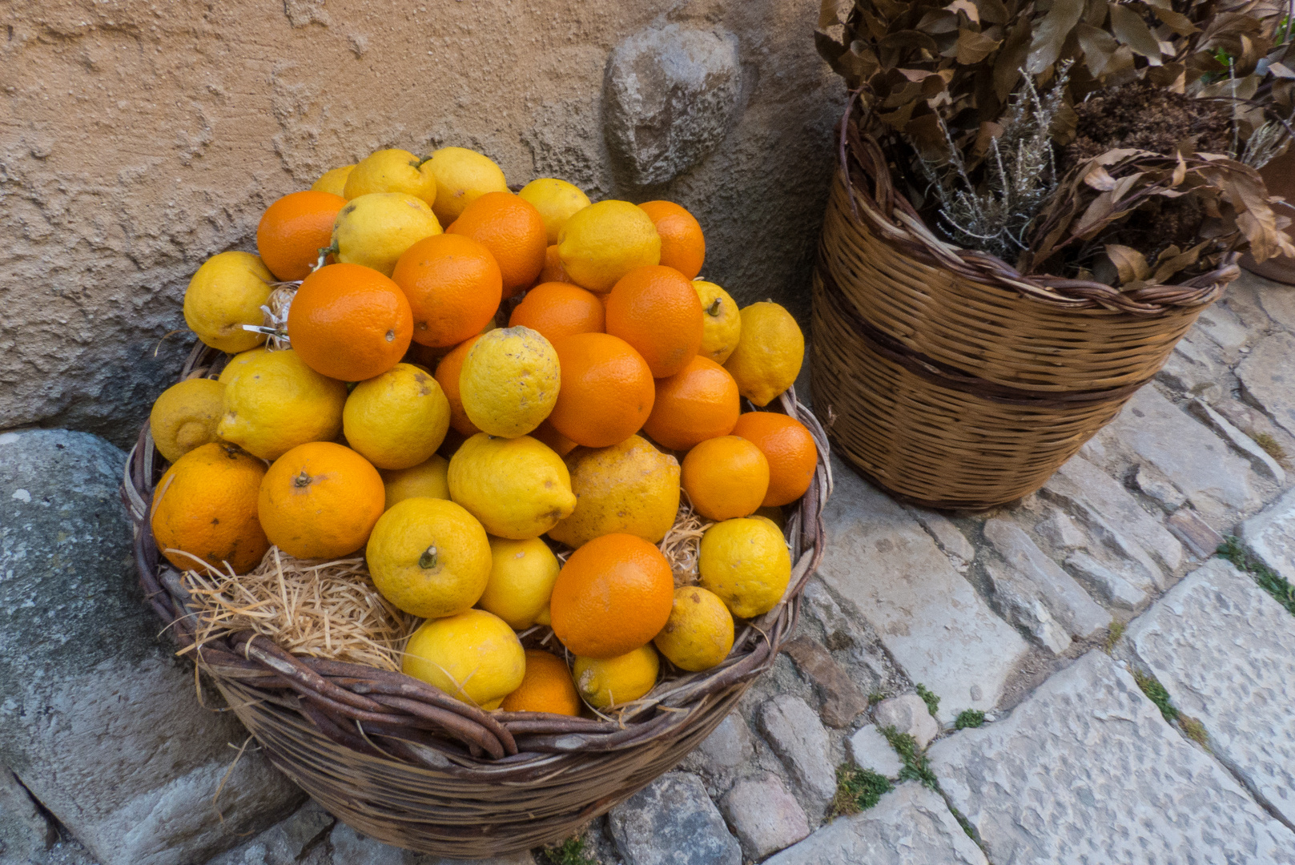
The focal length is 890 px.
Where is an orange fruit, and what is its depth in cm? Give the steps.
Pixel: (210, 509)
Opposite edges: (207, 564), (215, 442)
Span in pixels = √((215 − 207)² + (564 − 442)²) = 122 px
Real span ≈ 7.4 cm
Distance from the camera = focal length × real span / span in pixels = 890 × 7.4 / 122 = 54.0 cm
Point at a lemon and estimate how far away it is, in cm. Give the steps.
Pixel: (621, 492)
Opposite edges: (549, 530), (677, 469)
Span in pixels = √((677 − 549)² + (530 − 469)²) = 142 px
Real span ≈ 9.3 cm
Distance from the camera = focal length × real span / span in pixels = 890 × 9.3 / 142 = 58.3 cm
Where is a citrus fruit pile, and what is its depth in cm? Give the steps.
Pixel: (492, 422)
Opposite edges: (187, 314), (782, 537)
Span in pixels = √((782 − 187)² + (537 − 314)²) = 635 px
Real span ≈ 40.5 cm
Distance from the camera = focal length × real span / span in pixels = 890 × 40.5 / 635 = 56.8 cm
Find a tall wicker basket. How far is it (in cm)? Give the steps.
Pixel: (967, 348)
Opposite edges: (816, 300), (1127, 398)
Span in pixels = √((1127 − 816)² + (398 − 300)²) = 326 px
Real span ≈ 30.4 cm
Distance from the camera = focal length × real span / span in pixels = 890 × 30.4 / 326 = 83.0 cm
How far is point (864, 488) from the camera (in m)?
1.023
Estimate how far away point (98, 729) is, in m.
0.629
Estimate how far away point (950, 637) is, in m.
0.878
